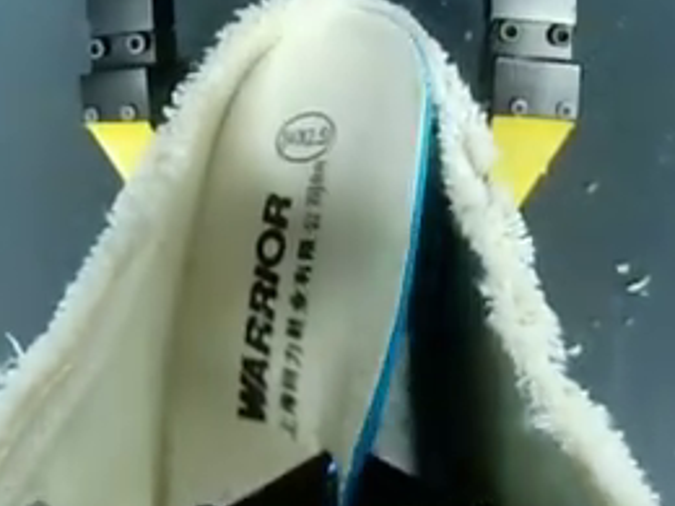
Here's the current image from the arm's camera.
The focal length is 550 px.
The spot at 510,115 appears at a camera distance of 0.113 m.
The spot at 398,115 appears at a camera distance of 0.120 m.
The spot at 624,253 appears at a camera distance of 0.145 m.
The spot at 608,341 appears at a camera distance of 0.142 m.
The spot at 543,19 appears at a camera distance of 0.107 m.
The spot at 510,86 appears at a camera distance of 0.111 m.
The depth of the spot at 307,27 is 0.123 m.
